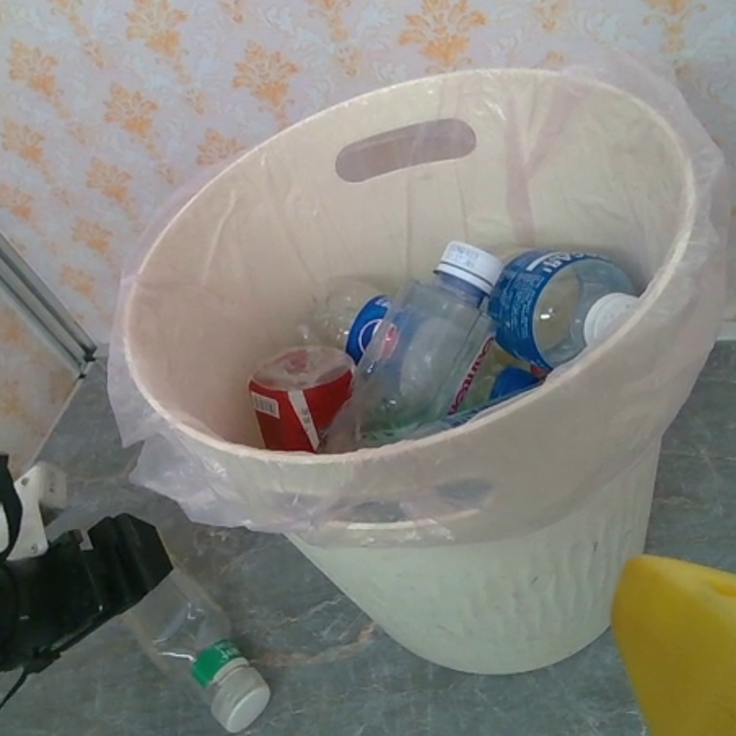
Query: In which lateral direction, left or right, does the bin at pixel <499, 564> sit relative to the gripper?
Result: right
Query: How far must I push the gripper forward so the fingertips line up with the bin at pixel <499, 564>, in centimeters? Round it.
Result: 14
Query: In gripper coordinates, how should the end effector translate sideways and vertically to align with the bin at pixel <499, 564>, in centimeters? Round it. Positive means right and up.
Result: 9, -14
